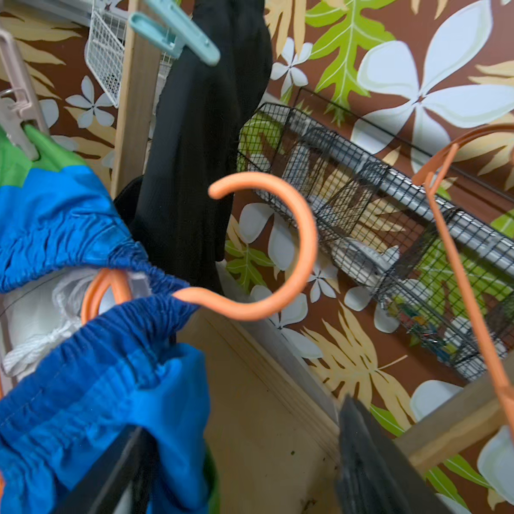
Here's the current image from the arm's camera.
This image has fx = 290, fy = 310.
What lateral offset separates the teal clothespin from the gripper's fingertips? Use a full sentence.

To line the gripper up with the teal clothespin, it needs to move 4.3 cm left.

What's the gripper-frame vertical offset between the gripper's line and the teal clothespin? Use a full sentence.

The gripper's vertical error to the teal clothespin, expressed in its own frame, is 12.2 cm up.

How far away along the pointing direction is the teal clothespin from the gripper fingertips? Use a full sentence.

The along-axis distance from the fingertips to the teal clothespin works out to 15.3 cm.

